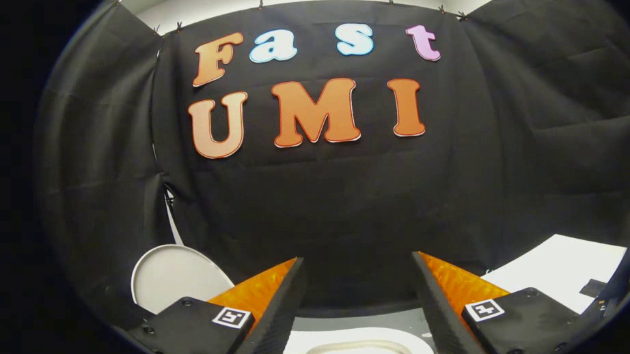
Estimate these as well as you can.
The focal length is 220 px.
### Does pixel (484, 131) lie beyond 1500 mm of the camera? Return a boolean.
false

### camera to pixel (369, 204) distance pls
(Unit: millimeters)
About 1067 mm.

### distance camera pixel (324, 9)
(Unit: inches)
It's 41 in away.

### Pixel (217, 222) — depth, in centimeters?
Maybe 123 cm.

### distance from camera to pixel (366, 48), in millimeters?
I'd say 1015 mm.

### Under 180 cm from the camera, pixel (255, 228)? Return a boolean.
true

